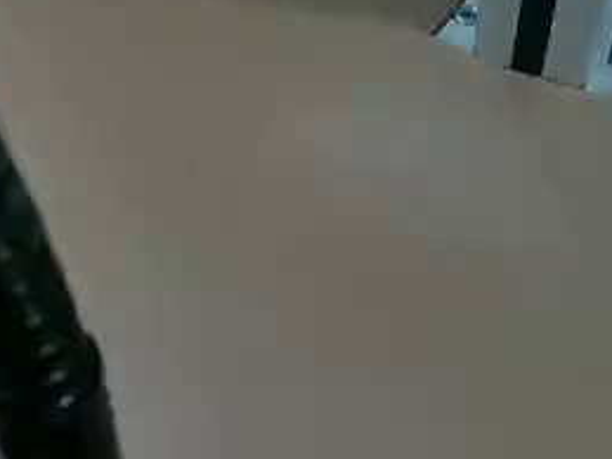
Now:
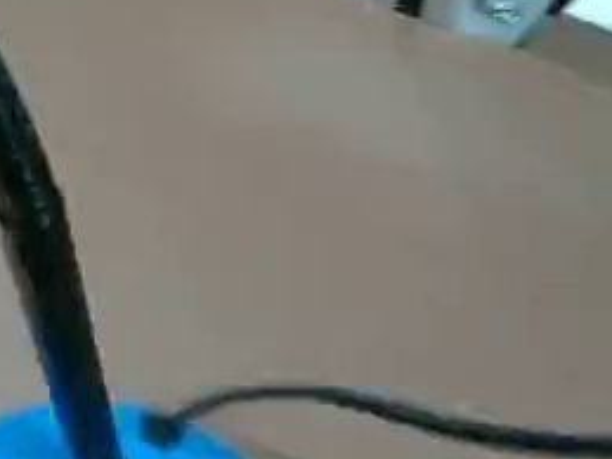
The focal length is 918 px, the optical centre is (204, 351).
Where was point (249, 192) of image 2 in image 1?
[339, 299]
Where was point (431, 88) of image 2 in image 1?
[562, 163]
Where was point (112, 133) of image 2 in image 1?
[162, 224]
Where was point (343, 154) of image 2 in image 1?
[458, 249]
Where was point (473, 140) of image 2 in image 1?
out of view
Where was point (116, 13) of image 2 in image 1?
[165, 78]
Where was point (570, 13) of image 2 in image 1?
out of view
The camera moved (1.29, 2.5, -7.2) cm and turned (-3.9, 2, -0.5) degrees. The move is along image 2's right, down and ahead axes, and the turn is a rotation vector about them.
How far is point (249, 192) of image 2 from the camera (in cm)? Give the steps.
Same point in image 1: (339, 299)
Lens distortion: small
With the camera's turn undone = (339, 299) rotated by (3.9, -2, 0.5) degrees = (308, 237)
Shift in x = 308 - 249 = 59 px
Pixels from centre = 308 - 204 = 104 px
Depth = (focal length · move right - pixels from centre · move ahead) / shift = (918 · 1.29 - 104 · (-7.2)) / 59 = (1184.22 - (-748.8)) / 59 = 1933.02 / 59 = 32.8 cm
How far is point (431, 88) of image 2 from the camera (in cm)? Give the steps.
Same point in image 1: (562, 163)
Lens distortion: small
With the camera's turn undone = (562, 163) rotated by (3.9, -2, 0.5) degrees = (533, 103)
Shift in x = 533 - 431 = 102 px
Pixels from centre = 533 - 204 = 329 px
Depth = (focal length · move right - pixels from centre · move ahead) / shift = (918 · 1.29 - 329 · (-7.2)) / 102 = (1184.22 - (-2368.8)) / 102 = 3553.02 / 102 = 34.8 cm
